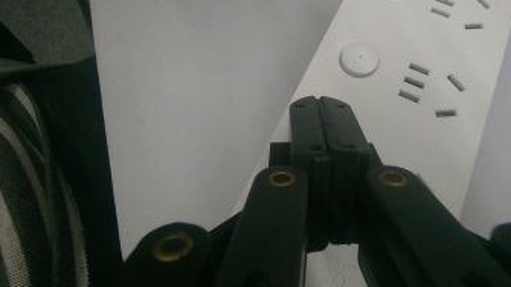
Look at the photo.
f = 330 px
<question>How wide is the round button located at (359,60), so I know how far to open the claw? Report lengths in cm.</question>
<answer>Something like 1.5 centimeters.</answer>
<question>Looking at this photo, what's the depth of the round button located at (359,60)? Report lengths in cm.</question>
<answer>It's 12.8 centimeters away.</answer>
